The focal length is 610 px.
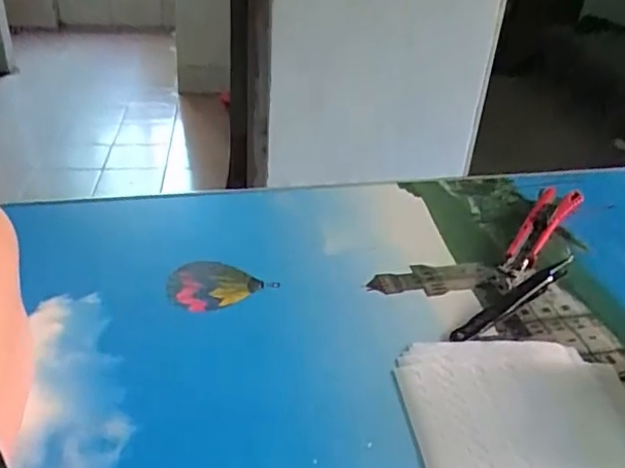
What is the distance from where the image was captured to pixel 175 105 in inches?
81.76

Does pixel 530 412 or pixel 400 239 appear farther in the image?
pixel 400 239

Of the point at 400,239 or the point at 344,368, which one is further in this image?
the point at 400,239

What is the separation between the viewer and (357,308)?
34.4cm

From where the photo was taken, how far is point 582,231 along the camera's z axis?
428 millimetres

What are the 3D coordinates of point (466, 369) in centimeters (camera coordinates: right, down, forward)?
(7.8, 6.9, 30.7)

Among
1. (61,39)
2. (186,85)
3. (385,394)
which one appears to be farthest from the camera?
(61,39)

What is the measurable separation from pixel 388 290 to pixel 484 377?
83 millimetres

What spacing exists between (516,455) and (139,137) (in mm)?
1981

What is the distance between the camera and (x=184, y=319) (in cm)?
33.3

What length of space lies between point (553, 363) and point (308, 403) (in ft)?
0.43

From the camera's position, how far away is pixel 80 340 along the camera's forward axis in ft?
1.03

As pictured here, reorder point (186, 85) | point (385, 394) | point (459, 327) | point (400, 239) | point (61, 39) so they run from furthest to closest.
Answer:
1. point (61, 39)
2. point (186, 85)
3. point (400, 239)
4. point (459, 327)
5. point (385, 394)

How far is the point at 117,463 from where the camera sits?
25.4 cm

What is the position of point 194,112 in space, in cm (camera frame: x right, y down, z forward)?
(-39.4, -40.4, 202.0)

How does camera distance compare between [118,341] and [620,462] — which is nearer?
[620,462]

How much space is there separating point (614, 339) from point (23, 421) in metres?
0.30

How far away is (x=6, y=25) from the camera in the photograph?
2099 millimetres

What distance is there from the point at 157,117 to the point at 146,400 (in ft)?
6.16

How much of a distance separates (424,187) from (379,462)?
0.28 metres

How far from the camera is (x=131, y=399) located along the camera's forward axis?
28.5 centimetres

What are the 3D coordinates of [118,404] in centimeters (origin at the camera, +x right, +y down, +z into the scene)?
(-9.0, 7.9, 28.1)

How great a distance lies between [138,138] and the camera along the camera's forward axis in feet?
6.82
